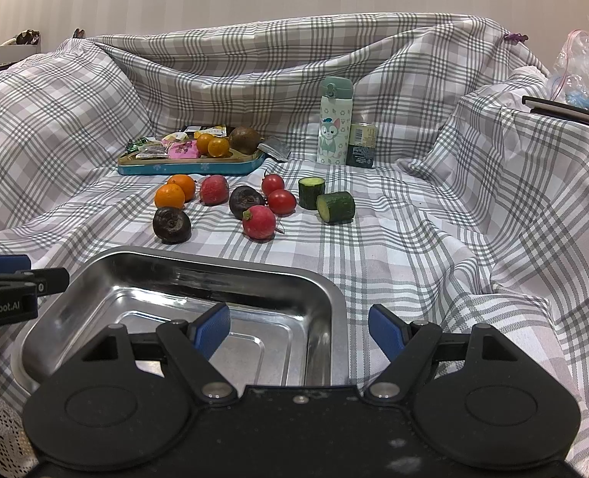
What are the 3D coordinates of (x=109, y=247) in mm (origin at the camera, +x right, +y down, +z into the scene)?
(-218, 9, 286)

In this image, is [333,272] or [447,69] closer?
[333,272]

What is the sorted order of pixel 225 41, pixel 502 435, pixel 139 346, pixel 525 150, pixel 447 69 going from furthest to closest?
1. pixel 225 41
2. pixel 447 69
3. pixel 525 150
4. pixel 139 346
5. pixel 502 435

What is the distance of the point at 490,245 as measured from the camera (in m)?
0.311

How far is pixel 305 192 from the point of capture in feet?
1.241

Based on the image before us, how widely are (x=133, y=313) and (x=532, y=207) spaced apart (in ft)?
1.418

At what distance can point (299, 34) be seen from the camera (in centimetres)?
50.5

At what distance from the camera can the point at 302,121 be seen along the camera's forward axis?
620mm

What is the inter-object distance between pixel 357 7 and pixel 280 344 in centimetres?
68.4

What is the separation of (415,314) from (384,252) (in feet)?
0.289

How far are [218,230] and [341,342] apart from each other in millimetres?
200

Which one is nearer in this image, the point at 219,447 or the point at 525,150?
the point at 219,447

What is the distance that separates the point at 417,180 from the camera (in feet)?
1.691

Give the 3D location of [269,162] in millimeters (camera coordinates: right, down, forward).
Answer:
(-46, -141, 516)

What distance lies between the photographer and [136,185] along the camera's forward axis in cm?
44.9

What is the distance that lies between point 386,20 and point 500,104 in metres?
0.335

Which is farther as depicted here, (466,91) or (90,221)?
(466,91)

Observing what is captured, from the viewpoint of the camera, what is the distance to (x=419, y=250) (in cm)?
31.1

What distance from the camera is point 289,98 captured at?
59.2 centimetres

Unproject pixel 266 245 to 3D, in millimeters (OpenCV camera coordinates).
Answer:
(-30, 7, 305)

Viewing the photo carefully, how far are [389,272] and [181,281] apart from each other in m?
0.203

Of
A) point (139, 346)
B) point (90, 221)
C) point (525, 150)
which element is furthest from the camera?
point (90, 221)

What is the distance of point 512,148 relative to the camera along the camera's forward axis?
26.4cm
